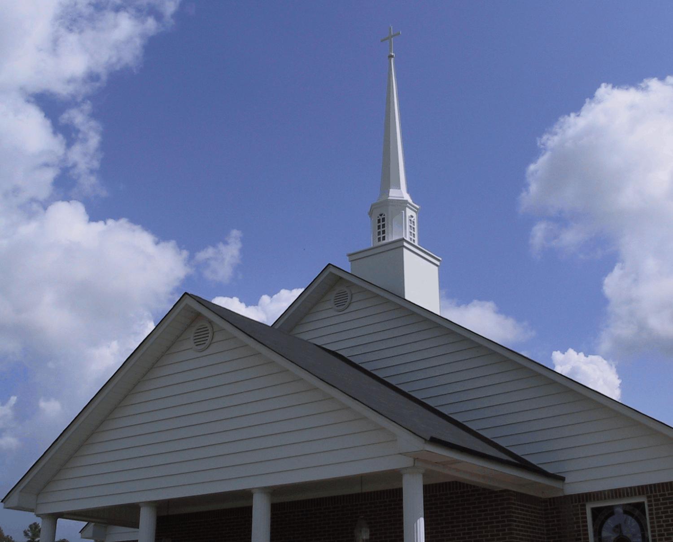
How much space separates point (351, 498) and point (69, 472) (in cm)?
527

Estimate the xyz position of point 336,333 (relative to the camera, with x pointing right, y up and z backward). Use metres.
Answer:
(0.01, -1.48, -19.16)

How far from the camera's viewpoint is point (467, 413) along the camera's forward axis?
15.9m

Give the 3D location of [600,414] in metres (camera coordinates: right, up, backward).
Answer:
(4.61, -2.51, -14.19)

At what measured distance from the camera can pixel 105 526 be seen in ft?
69.3

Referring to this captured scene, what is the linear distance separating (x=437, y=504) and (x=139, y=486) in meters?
5.18

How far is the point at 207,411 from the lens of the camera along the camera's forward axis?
13.8 meters

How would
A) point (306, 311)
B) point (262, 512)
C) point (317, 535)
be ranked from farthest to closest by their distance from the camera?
point (306, 311) → point (317, 535) → point (262, 512)

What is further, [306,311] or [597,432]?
[306,311]

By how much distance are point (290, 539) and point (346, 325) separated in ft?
17.2

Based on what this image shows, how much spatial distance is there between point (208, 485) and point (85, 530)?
9.83 m

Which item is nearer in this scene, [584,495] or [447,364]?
[584,495]

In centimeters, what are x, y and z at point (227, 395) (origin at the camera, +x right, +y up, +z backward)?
(-184, -209, -1366)

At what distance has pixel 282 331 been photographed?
19828 mm

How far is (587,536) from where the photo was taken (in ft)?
45.0

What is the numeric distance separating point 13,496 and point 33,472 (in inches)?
25.1

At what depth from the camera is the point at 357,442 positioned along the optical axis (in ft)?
38.7

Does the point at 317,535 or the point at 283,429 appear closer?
the point at 283,429

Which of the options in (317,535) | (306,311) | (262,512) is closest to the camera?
(262,512)

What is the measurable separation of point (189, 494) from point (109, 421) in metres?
2.46

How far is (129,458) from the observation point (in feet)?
47.2

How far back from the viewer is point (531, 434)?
1495cm

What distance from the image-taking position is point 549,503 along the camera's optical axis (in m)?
14.3
